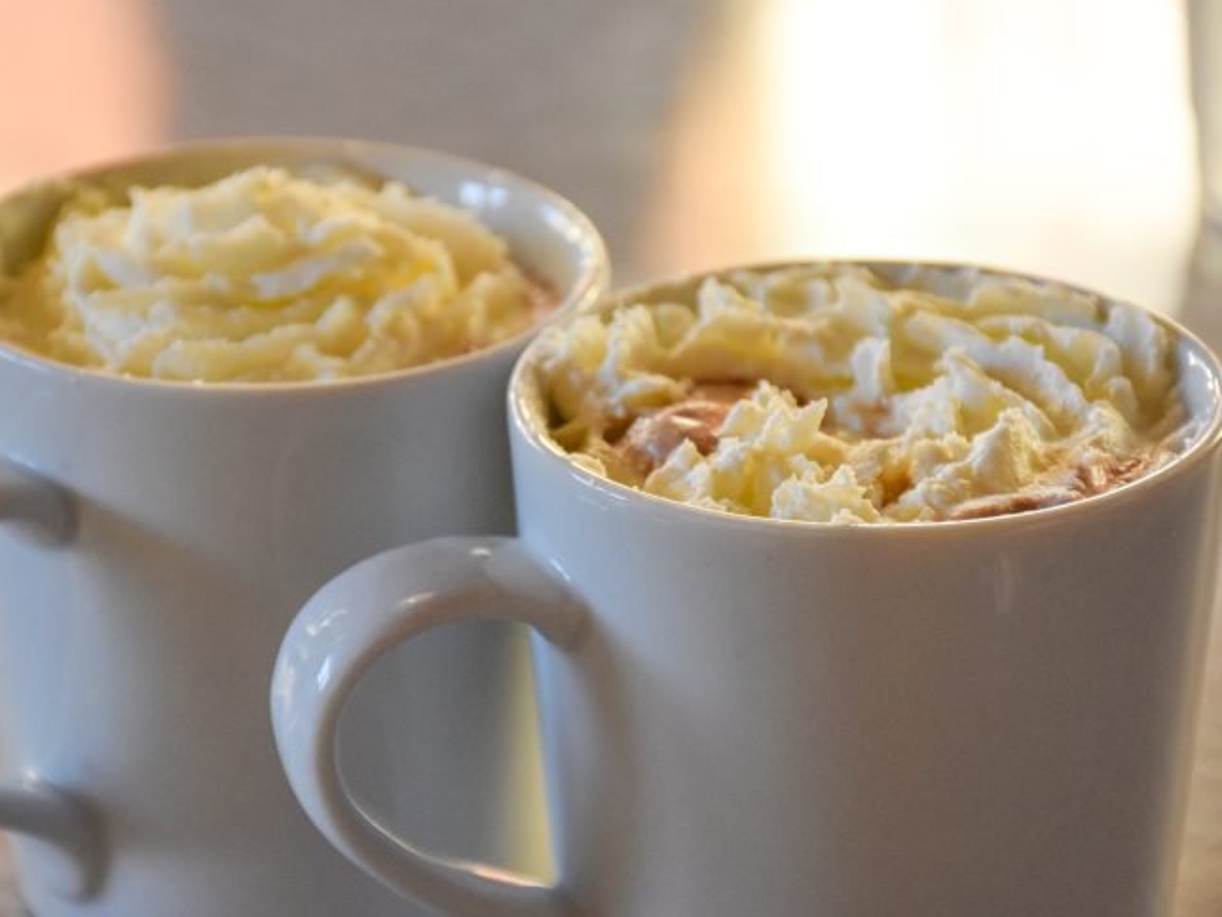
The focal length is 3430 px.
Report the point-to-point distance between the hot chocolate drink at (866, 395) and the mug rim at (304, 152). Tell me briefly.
About 0.113m, straight-line.
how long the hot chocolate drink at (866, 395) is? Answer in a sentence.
It's 0.076m long.
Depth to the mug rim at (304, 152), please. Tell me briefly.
Approximately 0.493m.
